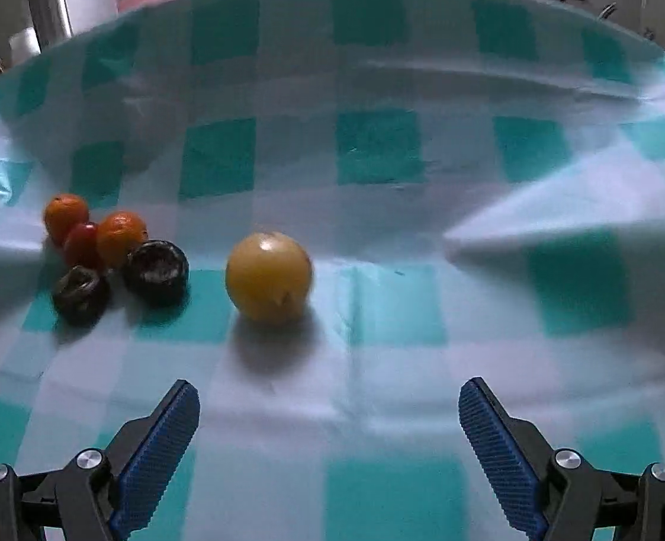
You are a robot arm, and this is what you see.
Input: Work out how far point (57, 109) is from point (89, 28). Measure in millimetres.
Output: About 86 mm.
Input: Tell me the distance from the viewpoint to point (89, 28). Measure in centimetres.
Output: Estimated at 23.0 cm.
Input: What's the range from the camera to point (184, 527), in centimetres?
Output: Depth: 11.1 cm.
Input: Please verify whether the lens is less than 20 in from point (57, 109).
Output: Yes.
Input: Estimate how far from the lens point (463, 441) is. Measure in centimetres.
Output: Point (463, 441) sits about 13.4 cm away.
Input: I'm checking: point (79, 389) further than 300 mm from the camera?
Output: No.
